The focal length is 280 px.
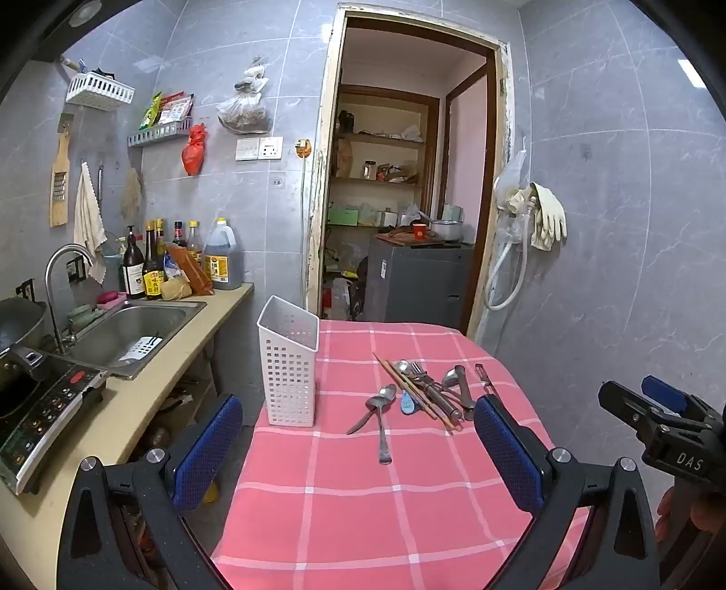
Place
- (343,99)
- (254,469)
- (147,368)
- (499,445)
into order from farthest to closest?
1. (343,99)
2. (147,368)
3. (254,469)
4. (499,445)

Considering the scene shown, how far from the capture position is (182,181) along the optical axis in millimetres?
814

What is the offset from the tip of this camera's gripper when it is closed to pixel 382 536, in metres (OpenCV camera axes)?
(0.025, 0.191, 0.090)

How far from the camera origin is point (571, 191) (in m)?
0.67

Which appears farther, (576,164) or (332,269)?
(332,269)

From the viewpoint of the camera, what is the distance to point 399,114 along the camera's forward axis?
190.2 cm

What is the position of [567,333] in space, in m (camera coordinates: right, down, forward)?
(0.691, 0.057, 0.734)

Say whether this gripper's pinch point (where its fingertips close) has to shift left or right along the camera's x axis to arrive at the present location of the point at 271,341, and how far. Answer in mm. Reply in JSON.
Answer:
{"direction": "left", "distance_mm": 107}

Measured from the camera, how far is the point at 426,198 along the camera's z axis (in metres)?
2.06

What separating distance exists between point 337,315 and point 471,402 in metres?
1.60

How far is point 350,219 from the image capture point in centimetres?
204.0

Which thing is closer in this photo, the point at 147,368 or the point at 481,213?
the point at 147,368

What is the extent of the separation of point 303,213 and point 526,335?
0.96m

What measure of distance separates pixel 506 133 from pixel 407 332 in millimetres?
936

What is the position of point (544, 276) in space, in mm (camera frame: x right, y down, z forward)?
(687, -146, 858)

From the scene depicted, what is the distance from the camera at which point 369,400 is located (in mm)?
450

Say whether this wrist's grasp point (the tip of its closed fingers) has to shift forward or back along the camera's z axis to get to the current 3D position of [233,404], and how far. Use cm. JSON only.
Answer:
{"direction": "back", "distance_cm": 3.4}

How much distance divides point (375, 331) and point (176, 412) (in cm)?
73.8

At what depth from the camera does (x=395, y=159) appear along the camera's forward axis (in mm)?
2080

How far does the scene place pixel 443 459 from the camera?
1.116 feet

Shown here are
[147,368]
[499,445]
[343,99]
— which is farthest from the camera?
[343,99]

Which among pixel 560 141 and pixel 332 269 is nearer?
pixel 560 141

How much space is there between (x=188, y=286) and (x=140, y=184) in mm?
544

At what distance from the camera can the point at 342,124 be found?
183.8 cm

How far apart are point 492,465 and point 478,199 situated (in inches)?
58.90

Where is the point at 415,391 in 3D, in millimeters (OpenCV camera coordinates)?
(102, 135, 479)

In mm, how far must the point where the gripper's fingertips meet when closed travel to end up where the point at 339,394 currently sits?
365
